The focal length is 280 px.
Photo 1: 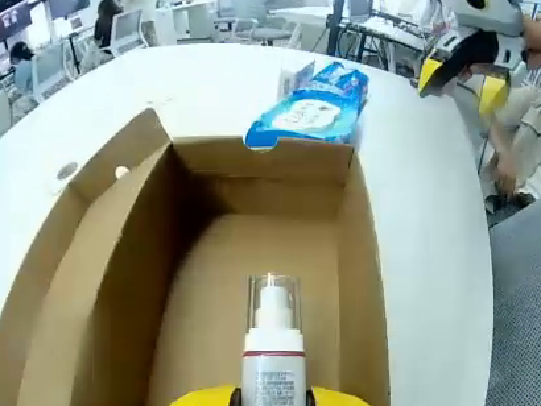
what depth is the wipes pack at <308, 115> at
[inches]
13.8 inches.

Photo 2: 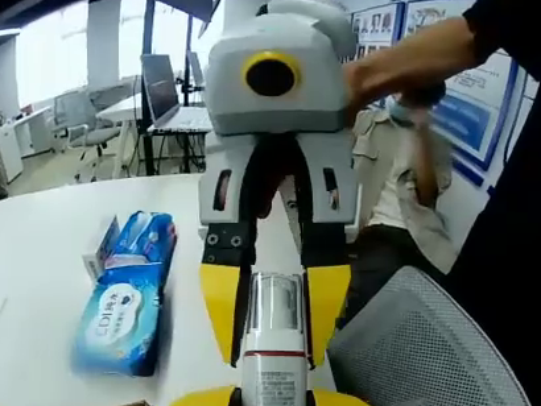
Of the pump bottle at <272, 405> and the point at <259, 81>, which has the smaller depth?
The pump bottle at <272, 405>.

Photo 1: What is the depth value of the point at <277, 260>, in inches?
9.4 inches.

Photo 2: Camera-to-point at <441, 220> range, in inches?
38.1 inches.

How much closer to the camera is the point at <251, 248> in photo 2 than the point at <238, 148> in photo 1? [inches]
3.4 inches.

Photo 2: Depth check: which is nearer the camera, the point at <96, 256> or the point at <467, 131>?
The point at <96, 256>.

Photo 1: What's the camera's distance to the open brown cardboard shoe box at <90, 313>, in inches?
4.7 inches.

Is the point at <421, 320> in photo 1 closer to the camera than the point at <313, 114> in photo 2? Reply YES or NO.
NO.

